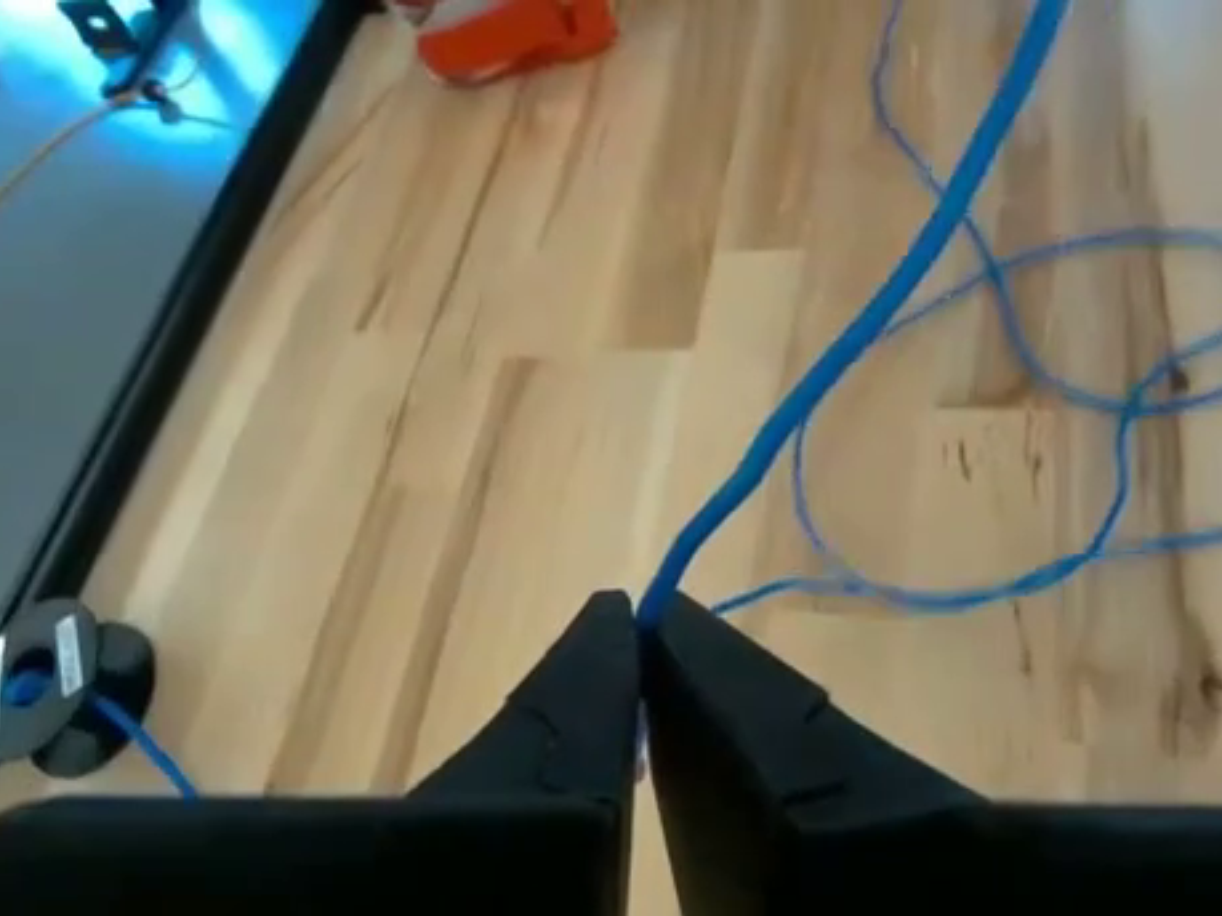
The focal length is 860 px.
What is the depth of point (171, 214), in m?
2.074
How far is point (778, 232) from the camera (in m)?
0.373
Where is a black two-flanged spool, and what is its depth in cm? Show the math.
Location: (86, 656)
Edges: (40, 769), (81, 606)
Size in pixels = sqrt((81 - 40)^2 + (769 - 606)^2) = 168 px
Physical size: about 6.6 cm
Depth = focal length * physical size / size in pixels = 860 * 6.6 / 168 = 33.8 cm
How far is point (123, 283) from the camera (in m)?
1.992
